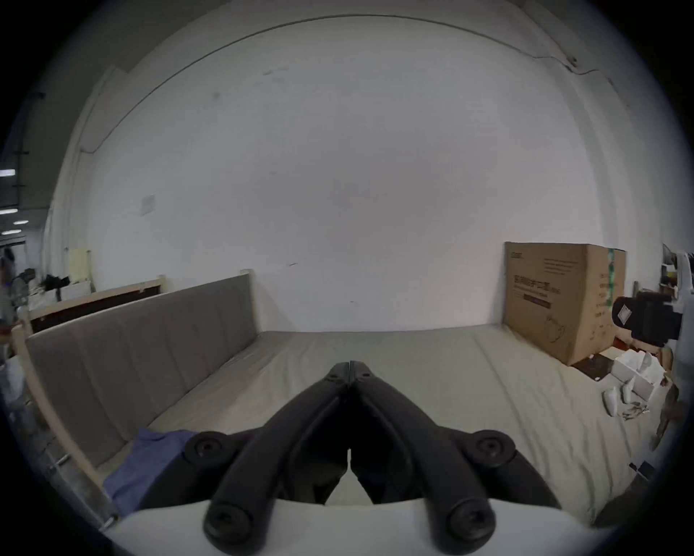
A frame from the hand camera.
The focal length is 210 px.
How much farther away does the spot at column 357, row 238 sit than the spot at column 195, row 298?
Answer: About 40.2 centimeters
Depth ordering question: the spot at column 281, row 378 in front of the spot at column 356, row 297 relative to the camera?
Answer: Yes
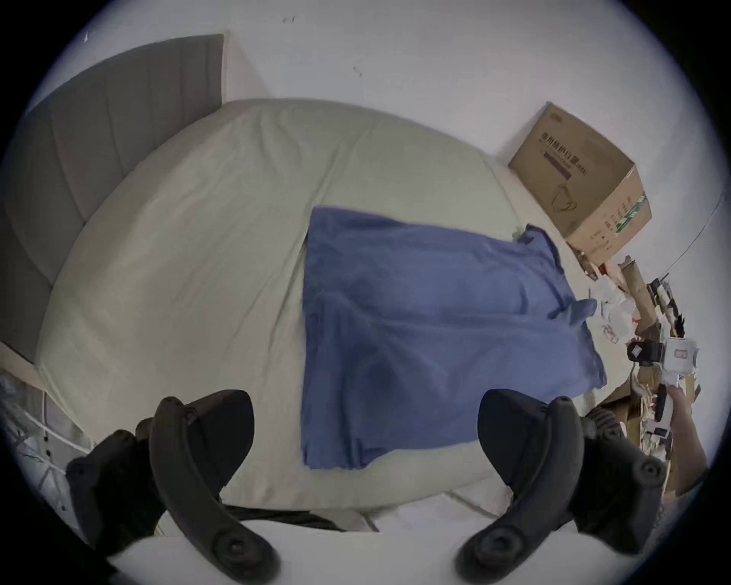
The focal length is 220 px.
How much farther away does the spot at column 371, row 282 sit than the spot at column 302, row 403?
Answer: About 8.4 centimeters
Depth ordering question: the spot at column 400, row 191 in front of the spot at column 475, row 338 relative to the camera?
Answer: No
